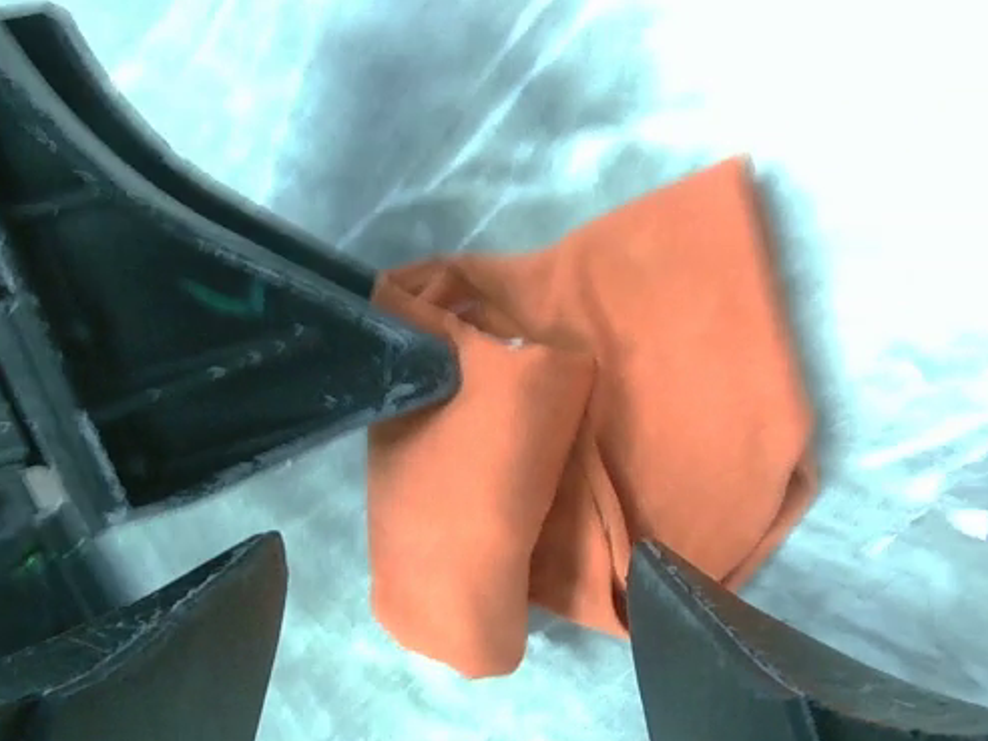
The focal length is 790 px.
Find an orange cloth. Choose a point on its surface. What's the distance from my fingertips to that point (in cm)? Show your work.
Where the fingertips would meet: at (450, 556), depth ≈ 14.9 cm
Orange cloth: at (627, 410), depth ≈ 18.8 cm
Forward = object depth − fingertip depth = 18.8 − 14.9 = 3.9 cm
Right of the fingertips ≈ 4.1 cm
Down from the fingertips ≈ -3.0 cm
Distance = √(forward² + right² + down²) = √(3.9² + 4.1² + (-3.0)²) = 6.4 cm
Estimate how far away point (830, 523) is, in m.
0.170
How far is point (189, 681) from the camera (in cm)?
10.1
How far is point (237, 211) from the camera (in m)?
0.206
